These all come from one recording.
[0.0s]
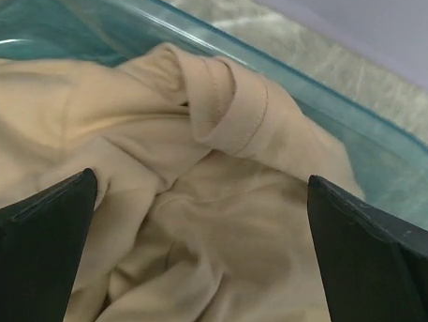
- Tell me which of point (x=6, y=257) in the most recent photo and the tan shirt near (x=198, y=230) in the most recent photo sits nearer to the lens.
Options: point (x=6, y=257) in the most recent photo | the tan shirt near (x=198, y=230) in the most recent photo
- point (x=6, y=257) in the most recent photo
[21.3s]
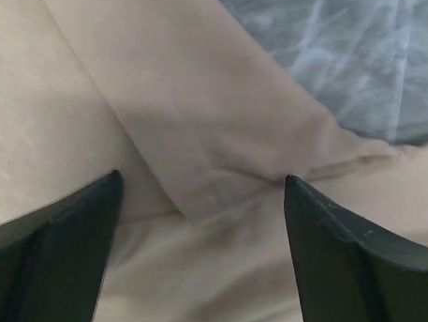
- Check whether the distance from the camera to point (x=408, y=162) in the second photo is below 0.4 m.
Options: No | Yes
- Yes
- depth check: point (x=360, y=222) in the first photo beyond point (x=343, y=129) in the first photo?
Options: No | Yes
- No
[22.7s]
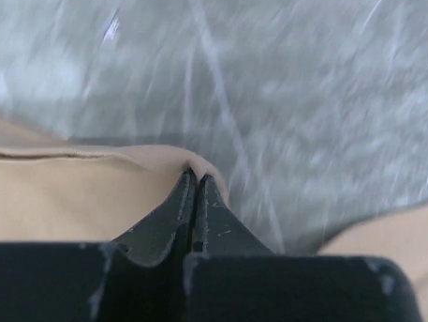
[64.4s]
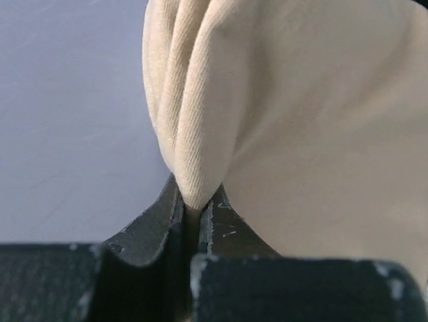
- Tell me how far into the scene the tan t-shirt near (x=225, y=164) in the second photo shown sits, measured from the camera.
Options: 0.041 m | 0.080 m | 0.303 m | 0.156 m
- 0.156 m
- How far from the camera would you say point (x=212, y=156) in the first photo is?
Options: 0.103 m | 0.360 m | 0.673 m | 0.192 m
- 0.192 m
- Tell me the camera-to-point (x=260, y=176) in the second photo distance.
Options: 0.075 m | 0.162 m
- 0.162 m
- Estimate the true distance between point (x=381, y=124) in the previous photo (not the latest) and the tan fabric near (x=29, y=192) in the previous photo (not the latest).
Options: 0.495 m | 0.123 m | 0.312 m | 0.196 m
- 0.196 m
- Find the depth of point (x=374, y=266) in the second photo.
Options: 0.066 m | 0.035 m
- 0.066 m
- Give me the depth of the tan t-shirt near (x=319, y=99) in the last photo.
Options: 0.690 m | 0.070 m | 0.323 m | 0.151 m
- 0.151 m
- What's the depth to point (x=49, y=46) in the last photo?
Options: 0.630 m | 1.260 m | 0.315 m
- 0.315 m
